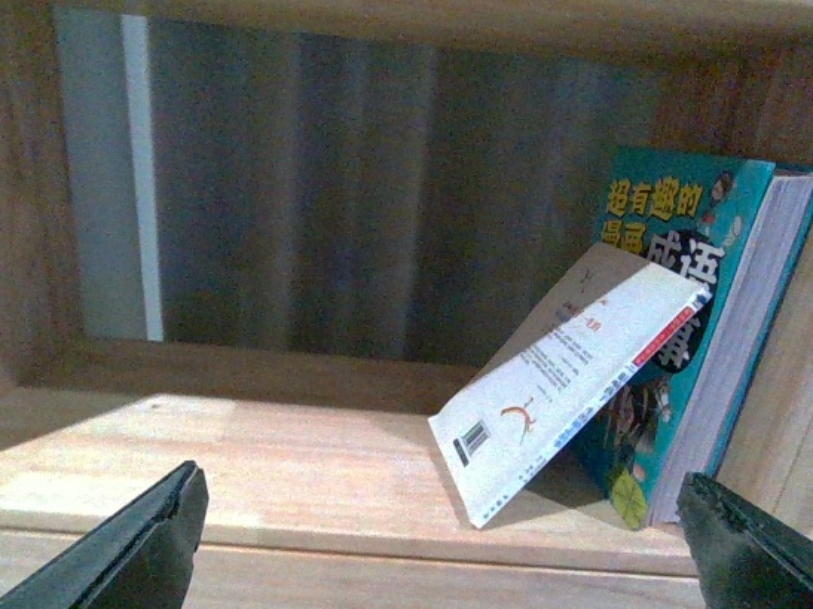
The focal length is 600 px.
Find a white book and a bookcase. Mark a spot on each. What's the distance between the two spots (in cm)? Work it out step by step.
White book: pixel (617, 305), depth ~ 39.8 cm
Bookcase: pixel (350, 590), depth ~ 39.2 cm
Offset across the image ~ 26.1 cm
Depth offset = 39.8 - 39.2 = 0.6 cm
Straight-line distance = sqrt(offset across the image**2 + depth offset**2) = sqrt(26.1**2 + 0.6**2) = 26.1 cm
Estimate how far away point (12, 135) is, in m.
0.494
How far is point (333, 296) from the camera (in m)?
0.710
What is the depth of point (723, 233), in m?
0.339
